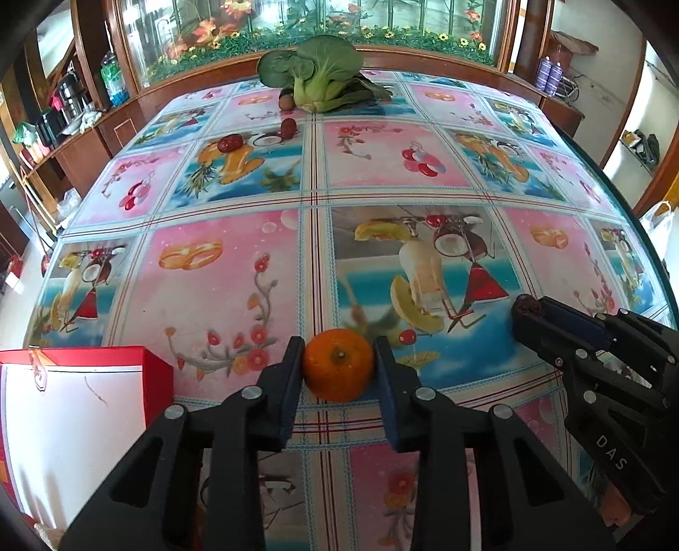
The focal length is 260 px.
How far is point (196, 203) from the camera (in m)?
0.186
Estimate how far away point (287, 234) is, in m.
0.165
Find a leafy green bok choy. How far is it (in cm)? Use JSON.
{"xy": [316, 81], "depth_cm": 23.2}
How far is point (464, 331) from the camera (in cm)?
12.9
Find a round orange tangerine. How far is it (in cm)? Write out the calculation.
Pixel: (338, 365)
Edges: (303, 365), (374, 365)
Apparent span = 374 - 303 = 71 px
Real span ≈ 2.9 cm
Depth = focal length * real span / apparent span = 260 * 2.9 / 71 = 10.6 cm
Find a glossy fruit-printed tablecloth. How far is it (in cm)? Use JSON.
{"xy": [221, 271], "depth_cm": 15.1}
